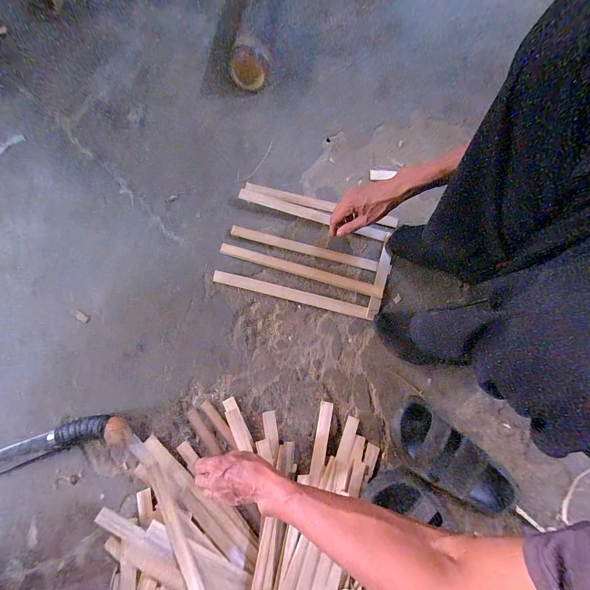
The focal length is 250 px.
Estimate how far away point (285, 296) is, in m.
0.505
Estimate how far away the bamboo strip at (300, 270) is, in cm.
51.5
